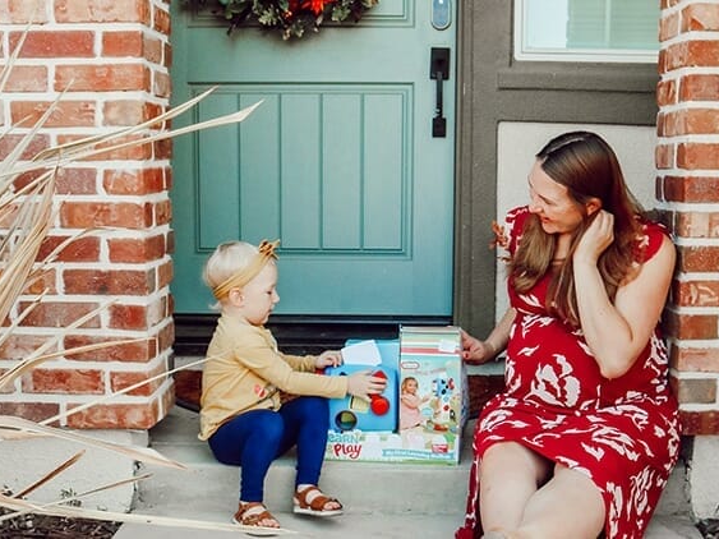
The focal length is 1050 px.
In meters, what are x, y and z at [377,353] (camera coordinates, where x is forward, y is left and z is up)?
(3.05, -0.05, -0.24)

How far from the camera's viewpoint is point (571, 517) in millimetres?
2347

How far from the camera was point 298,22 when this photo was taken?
371 cm

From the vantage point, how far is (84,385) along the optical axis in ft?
9.51

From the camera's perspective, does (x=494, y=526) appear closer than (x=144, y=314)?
Yes

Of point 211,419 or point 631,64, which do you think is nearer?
point 211,419

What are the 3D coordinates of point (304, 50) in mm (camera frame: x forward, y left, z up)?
(3773, 198, 788)

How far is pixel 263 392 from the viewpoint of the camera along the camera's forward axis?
297cm

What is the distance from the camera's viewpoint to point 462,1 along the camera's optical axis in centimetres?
369

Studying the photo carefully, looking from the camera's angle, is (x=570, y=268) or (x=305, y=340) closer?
(x=570, y=268)

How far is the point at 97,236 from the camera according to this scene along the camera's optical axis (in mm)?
2847

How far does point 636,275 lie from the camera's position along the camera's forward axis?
8.86 feet

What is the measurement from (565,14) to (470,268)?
3.15 feet

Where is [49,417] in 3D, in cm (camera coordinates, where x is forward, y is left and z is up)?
(293, 87, -41)

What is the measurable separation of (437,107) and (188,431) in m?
1.46

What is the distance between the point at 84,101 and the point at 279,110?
1.11m

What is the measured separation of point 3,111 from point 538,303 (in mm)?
1545

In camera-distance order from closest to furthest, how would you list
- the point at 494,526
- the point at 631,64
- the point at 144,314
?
the point at 494,526, the point at 144,314, the point at 631,64

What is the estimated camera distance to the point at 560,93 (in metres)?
3.67

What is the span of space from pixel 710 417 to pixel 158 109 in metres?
1.75

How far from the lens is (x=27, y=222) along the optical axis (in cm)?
200

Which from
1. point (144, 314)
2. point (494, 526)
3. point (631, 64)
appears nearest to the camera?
point (494, 526)

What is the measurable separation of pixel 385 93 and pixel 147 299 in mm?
1352
